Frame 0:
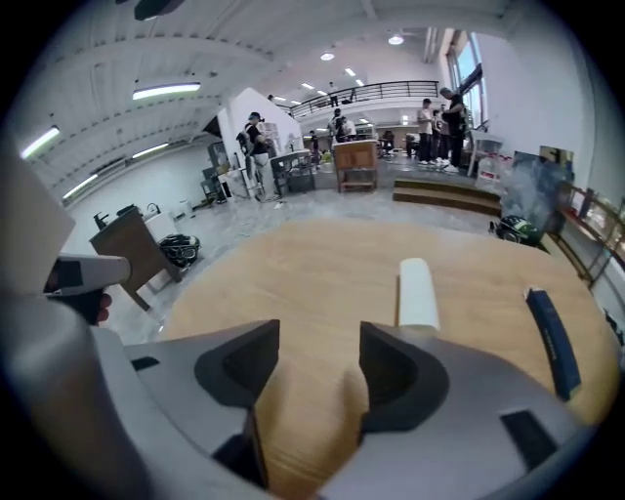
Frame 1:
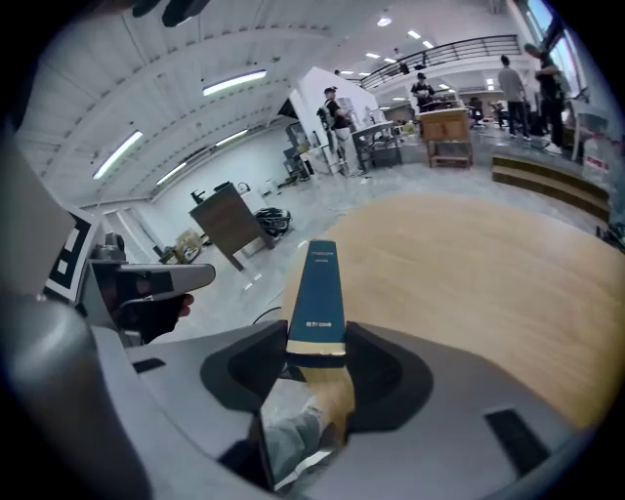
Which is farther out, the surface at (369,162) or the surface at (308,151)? surface at (308,151)
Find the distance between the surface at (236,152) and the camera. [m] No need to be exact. 4.6
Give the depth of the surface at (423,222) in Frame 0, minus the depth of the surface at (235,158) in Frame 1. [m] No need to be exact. -3.5
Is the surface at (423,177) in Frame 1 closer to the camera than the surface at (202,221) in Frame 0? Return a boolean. true
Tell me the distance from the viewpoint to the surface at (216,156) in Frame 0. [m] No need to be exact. 3.9
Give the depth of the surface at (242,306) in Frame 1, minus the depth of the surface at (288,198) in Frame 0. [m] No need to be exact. -1.6
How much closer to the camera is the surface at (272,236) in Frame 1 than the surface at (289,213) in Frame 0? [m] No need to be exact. 0.3
